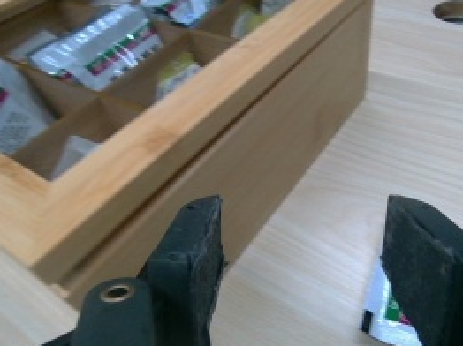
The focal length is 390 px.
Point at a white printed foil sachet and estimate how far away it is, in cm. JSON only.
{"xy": [89, 57], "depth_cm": 20.6}
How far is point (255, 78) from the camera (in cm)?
15.9
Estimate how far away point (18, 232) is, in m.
0.113
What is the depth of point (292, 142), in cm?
21.1
